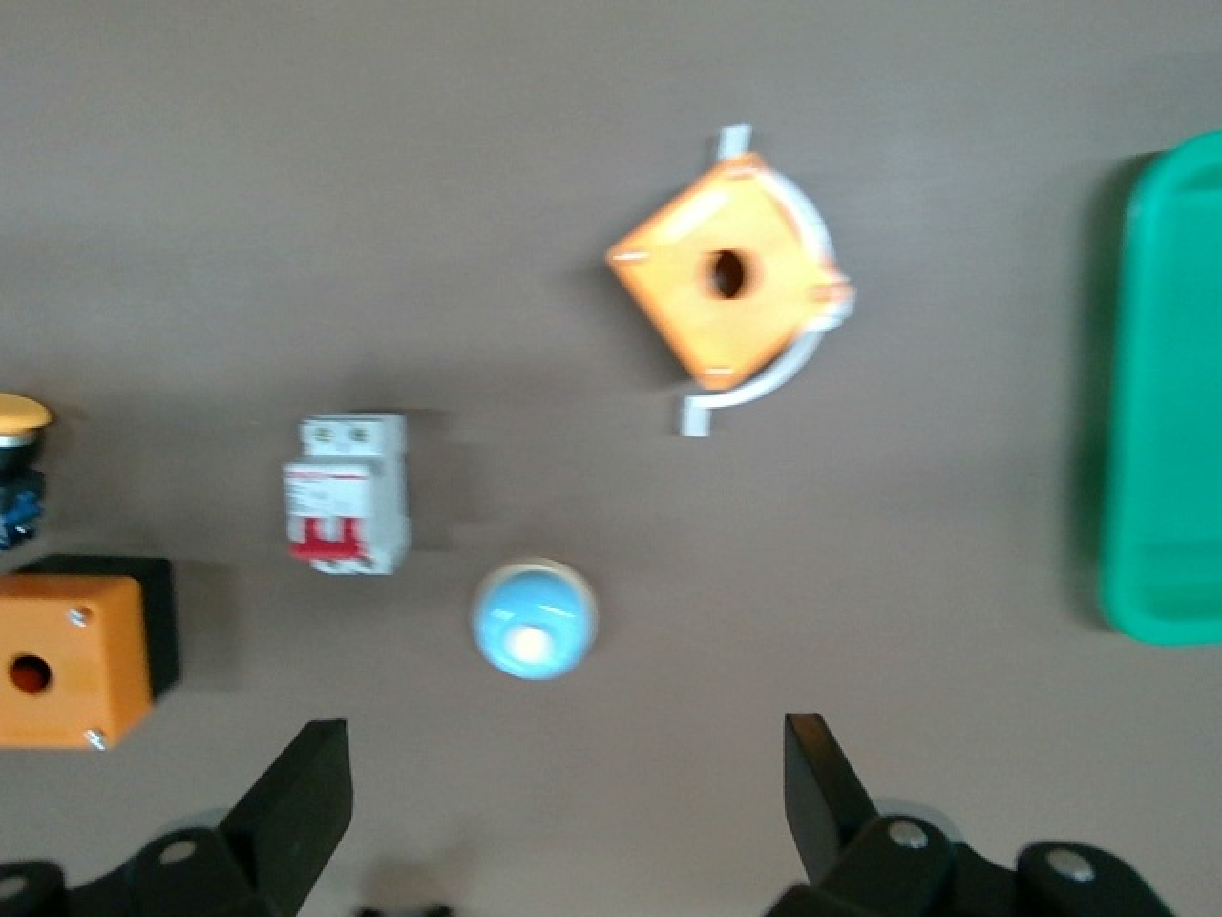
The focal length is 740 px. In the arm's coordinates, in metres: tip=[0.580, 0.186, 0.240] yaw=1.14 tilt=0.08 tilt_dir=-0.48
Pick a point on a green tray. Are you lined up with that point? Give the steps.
Green tray: pixel (1165, 463)
Where the gripper would land: (592, 484)
Gap right in the image ≈ 0.319 m
Gap up in the image ≈ 0.008 m
Image right, in the arm's axes = (cos(yaw), sin(yaw)) = (cos(1.14), sin(1.14)) = (0.418, 0.909)
Image up, in the arm's axes = (-sin(yaw), cos(yaw)) = (-0.909, 0.418)
Move = gap right * image right + gap up * image up = 0.319 * (0.418, 0.909) + 0.008 * (-0.909, 0.418) = (0.126, 0.293) m
Target = tip + move = (0.580, 0.186) + (0.126, 0.293) = (0.706, 0.479) m
Distance to move = sqrt(0.126^2 + 0.293^2) = 0.319 m
Lined up (within 0.02 m)? 0.319 >= 0.02, so no
